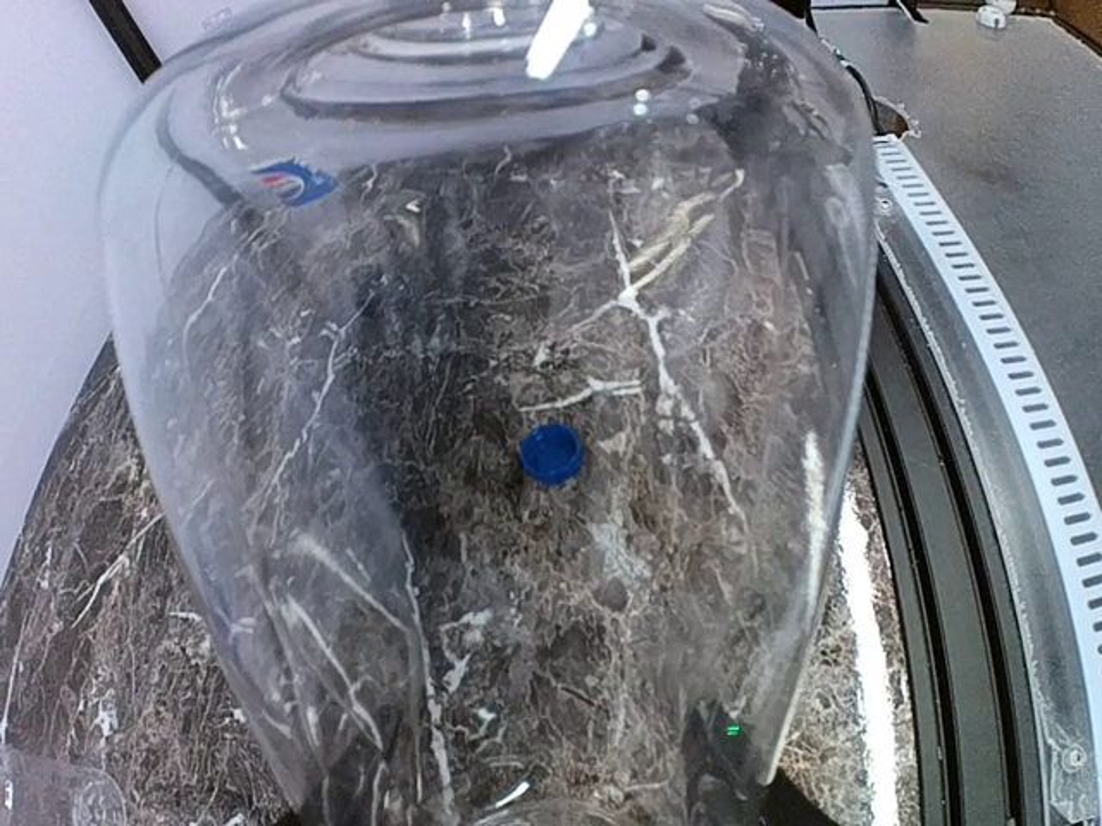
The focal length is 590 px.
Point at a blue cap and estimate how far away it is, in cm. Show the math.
Position in the image: (553, 448)
Opposite edges: (520, 454), (582, 454)
Span in the image = 582 − 520 = 62 px
Real span ≈ 3.4 cm
Distance = focal length × real span ÷ span in the image = 590 × 3.4 ÷ 62 = 32.4 cm
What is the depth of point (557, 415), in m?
0.328
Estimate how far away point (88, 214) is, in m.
0.570
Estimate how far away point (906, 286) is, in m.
0.304
